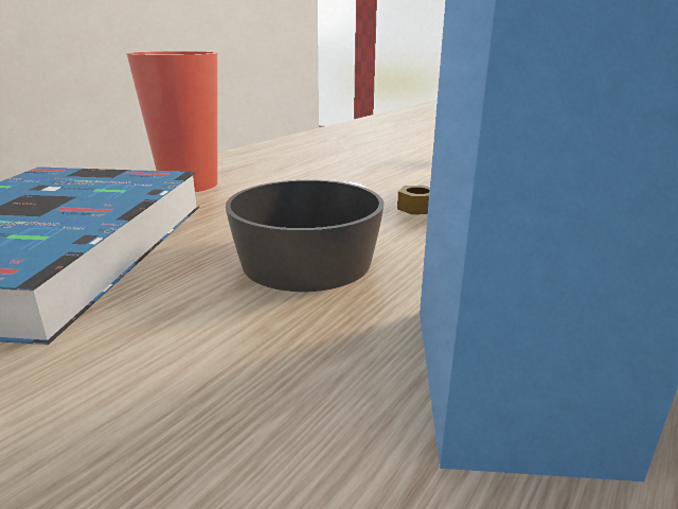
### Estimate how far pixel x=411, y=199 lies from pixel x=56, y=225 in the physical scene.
22 cm

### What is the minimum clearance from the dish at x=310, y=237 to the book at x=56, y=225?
5 cm

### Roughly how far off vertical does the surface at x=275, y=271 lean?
11 deg

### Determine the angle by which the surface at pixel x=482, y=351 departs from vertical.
0 deg

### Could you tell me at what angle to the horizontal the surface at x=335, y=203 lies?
81 deg

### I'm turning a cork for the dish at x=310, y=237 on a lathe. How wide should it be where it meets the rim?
8 cm

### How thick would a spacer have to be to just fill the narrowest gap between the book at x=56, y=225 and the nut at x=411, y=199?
14 cm

